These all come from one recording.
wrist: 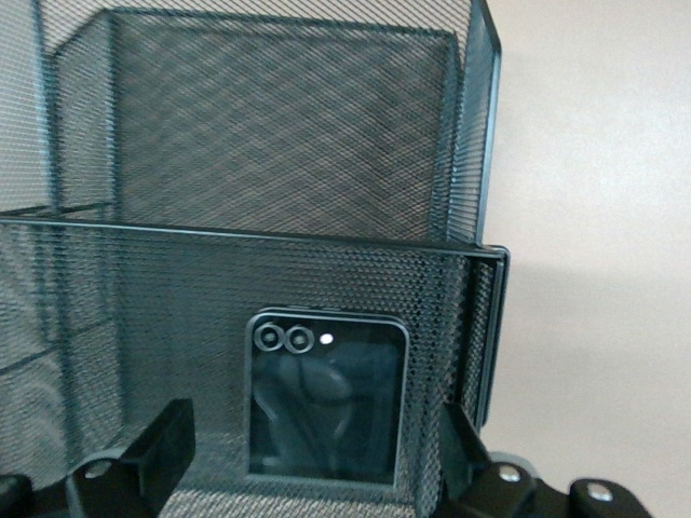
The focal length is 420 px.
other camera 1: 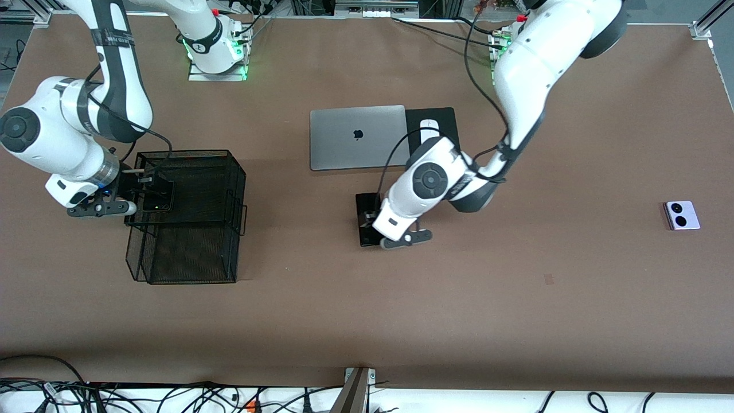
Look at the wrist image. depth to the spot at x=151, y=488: 0.12 metres
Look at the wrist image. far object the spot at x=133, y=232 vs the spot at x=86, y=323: the spot at x=86, y=323
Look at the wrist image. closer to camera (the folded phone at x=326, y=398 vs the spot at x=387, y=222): the folded phone at x=326, y=398
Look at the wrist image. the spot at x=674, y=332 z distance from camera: 0.33 metres
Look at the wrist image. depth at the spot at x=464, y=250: 0.17 metres
